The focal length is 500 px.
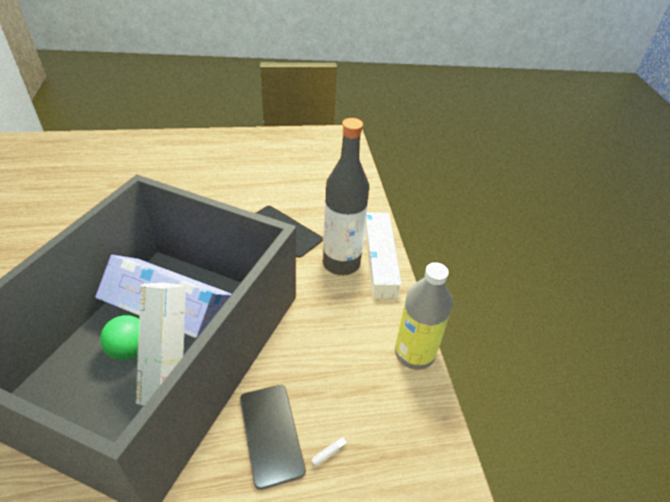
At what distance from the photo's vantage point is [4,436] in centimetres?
65.6

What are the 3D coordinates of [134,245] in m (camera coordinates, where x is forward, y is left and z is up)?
(0.890, 0.352, 0.010)

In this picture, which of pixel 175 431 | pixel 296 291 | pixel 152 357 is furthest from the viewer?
pixel 296 291

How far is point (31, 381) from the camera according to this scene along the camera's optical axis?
2.478ft

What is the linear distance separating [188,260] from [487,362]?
1.28 m

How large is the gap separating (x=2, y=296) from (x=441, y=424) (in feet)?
2.06

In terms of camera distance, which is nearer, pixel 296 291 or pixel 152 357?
pixel 152 357

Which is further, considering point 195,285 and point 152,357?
point 195,285

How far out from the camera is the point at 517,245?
230.1cm

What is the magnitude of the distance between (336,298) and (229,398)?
258 millimetres

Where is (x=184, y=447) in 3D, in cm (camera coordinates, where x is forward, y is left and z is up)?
(65.6, 19.4, -25.6)

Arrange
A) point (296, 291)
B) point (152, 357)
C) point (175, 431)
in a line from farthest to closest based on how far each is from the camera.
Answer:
point (296, 291) → point (152, 357) → point (175, 431)

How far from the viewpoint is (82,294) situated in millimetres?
810

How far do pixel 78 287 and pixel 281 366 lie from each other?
0.34 m

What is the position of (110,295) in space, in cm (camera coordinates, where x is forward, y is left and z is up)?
(80.4, 35.5, -7.0)

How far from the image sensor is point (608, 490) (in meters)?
1.50

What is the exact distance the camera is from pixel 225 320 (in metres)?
0.65

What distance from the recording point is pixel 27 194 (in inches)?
42.10

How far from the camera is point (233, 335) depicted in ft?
2.26

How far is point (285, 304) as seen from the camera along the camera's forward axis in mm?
853

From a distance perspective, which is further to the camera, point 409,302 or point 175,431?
point 409,302

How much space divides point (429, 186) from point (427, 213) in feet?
0.75

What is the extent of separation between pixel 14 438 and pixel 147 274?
0.27 metres
